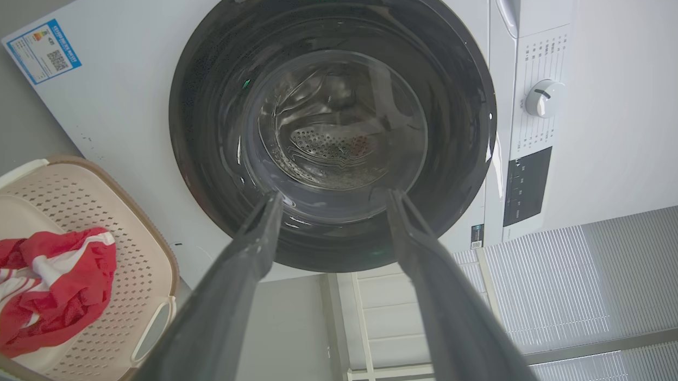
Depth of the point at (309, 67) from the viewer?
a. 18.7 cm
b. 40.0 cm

b. 40.0 cm

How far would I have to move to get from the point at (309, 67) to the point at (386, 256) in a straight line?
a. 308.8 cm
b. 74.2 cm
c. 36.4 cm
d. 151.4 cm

c. 36.4 cm

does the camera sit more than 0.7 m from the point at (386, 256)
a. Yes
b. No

b. No

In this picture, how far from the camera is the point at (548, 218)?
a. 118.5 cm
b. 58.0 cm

b. 58.0 cm

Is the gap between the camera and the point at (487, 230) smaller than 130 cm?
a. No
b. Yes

b. Yes

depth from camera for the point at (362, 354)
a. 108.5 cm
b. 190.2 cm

b. 190.2 cm

